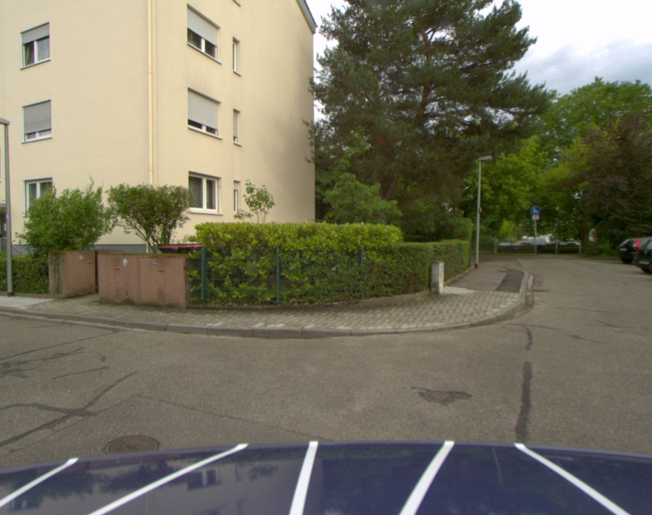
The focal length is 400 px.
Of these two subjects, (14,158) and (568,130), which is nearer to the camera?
(14,158)

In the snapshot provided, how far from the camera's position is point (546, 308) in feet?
32.0

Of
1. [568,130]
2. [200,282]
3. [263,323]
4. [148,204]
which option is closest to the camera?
[263,323]

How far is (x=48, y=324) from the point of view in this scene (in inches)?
310

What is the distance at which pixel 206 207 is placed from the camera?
14.3 metres

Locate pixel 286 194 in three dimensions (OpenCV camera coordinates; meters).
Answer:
(-1.96, -2.99, 18.89)

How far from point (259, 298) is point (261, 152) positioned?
10.7 metres

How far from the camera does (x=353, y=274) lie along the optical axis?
8.17 meters

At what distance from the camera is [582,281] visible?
14.8m

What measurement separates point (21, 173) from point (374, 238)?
46.0ft

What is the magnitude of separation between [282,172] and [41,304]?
1141 centimetres

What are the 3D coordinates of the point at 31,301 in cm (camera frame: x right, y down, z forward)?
(-730, 109, 973)

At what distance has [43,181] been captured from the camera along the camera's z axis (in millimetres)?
14080

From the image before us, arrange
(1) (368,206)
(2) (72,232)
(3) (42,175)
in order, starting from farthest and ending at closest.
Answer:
(3) (42,175), (1) (368,206), (2) (72,232)

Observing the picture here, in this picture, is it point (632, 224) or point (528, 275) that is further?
point (632, 224)

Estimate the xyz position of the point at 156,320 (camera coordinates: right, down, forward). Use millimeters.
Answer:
(-3260, 1203, 7620)

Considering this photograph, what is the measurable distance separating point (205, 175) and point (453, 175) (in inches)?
446

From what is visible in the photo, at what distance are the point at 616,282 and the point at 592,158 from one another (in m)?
15.9

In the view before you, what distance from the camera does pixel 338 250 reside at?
819 centimetres

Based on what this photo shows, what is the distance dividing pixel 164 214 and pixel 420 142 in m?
11.3

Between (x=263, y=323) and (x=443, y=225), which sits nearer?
(x=263, y=323)

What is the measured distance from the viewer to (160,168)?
11.8 metres

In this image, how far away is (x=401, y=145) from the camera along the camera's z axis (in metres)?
15.6
